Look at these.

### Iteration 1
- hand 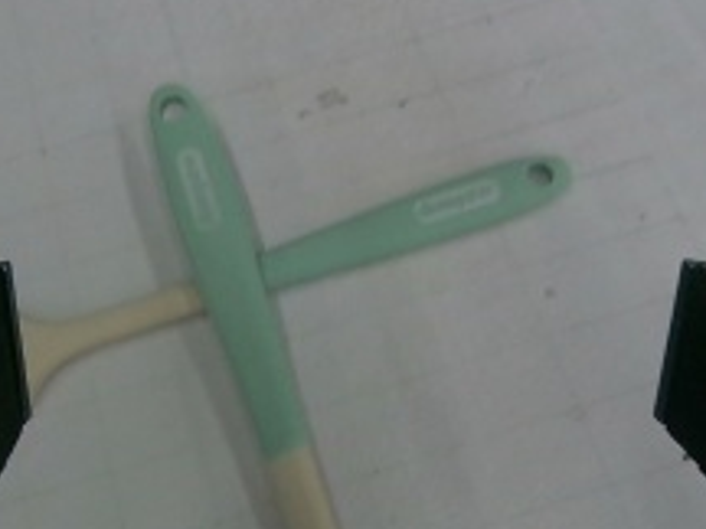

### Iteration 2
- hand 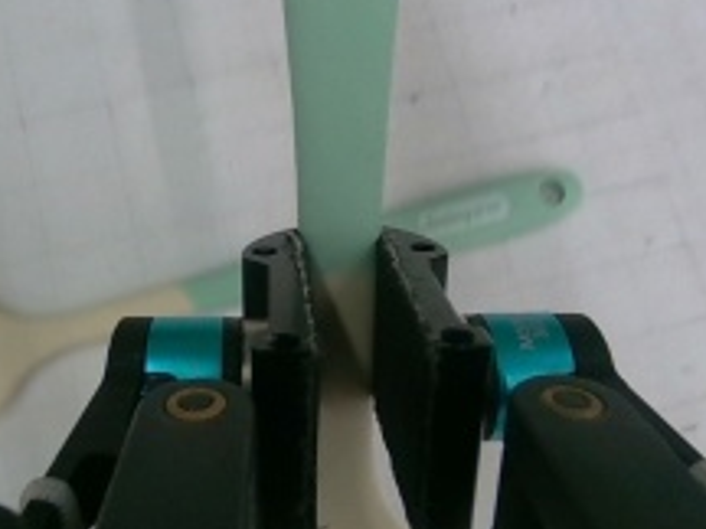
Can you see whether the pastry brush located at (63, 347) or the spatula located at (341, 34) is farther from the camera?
the pastry brush
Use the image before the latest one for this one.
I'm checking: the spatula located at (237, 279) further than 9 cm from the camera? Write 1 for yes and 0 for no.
1
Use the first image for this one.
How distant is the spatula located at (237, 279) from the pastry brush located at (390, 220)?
approximately 4.5 cm
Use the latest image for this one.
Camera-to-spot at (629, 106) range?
approximately 20.8 cm
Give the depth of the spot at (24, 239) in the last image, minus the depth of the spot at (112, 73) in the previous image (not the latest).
-3.3 cm
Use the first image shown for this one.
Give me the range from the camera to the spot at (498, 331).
approximately 19.3 cm
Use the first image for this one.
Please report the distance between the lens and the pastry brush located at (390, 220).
approximately 19.7 cm
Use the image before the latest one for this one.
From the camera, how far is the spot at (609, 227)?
approximately 20.4 cm
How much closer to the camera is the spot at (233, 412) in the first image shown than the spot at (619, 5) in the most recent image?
3.1 cm
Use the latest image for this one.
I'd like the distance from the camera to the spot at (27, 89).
approximately 18.9 cm
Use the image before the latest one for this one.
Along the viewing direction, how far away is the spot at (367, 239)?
approximately 19.5 cm
